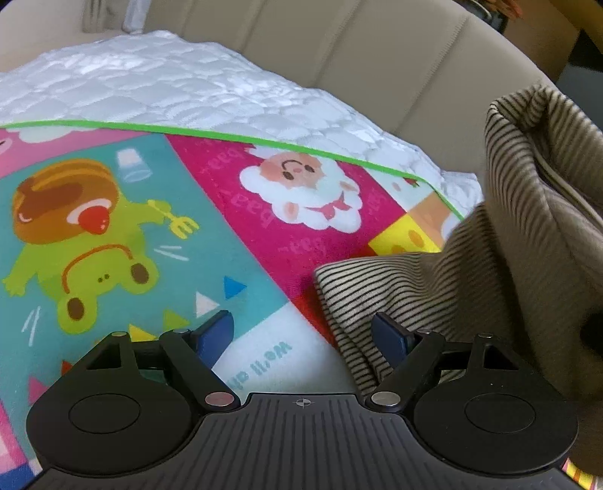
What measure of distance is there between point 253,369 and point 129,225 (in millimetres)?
117

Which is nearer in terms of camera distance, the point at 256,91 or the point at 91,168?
the point at 91,168

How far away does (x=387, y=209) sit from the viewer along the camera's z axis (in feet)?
0.948

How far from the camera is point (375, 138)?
1.467ft

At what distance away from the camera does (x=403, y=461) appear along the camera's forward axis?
0.132 ft

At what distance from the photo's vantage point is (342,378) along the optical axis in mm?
154

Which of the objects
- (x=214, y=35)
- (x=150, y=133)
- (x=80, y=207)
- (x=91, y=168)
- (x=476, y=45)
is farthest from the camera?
(x=214, y=35)

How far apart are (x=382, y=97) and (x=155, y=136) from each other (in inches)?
16.70

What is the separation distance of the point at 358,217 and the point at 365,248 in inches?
1.44

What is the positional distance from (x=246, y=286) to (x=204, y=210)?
0.066 meters

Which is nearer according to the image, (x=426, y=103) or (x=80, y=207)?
(x=80, y=207)

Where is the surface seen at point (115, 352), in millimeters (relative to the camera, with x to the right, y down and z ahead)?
(-63, 35, 76)

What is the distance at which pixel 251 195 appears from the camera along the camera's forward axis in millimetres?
220

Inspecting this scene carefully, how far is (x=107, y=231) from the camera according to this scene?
5.79 inches

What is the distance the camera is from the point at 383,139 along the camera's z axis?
466 millimetres

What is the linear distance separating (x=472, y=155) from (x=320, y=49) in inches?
14.37

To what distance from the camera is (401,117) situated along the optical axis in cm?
47.9

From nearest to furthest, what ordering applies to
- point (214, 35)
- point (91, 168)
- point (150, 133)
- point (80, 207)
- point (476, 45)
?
point (80, 207)
point (91, 168)
point (150, 133)
point (476, 45)
point (214, 35)

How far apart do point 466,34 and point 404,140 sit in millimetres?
264

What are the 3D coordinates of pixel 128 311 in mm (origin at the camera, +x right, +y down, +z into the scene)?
(-92, 33, 126)

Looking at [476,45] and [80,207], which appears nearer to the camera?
[80,207]

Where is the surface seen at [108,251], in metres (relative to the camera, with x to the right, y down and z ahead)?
(-0.116, 0.002, 0.140)

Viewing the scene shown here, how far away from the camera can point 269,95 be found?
391 mm
